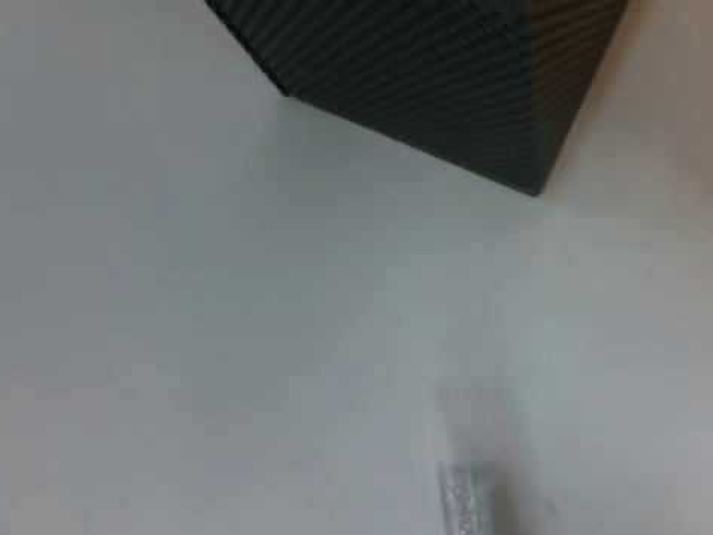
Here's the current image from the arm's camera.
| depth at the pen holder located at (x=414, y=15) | 0.136 m |
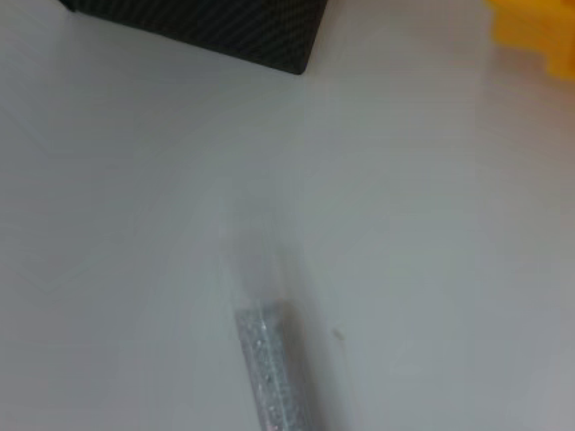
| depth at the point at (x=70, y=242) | 0.221 m |
